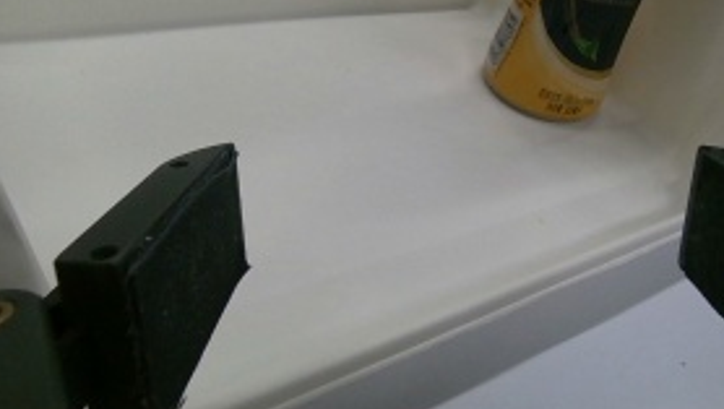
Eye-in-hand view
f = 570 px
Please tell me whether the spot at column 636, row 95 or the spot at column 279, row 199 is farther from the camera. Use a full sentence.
From the camera's viewpoint, the farther of the spot at column 636, row 95 and the spot at column 279, row 199 is the spot at column 636, row 95.
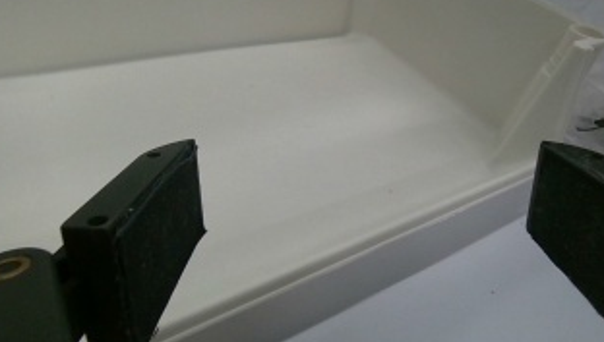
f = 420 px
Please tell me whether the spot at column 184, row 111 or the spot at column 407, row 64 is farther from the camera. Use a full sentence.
From the camera's viewpoint, the farther of the spot at column 184, row 111 and the spot at column 407, row 64 is the spot at column 407, row 64.
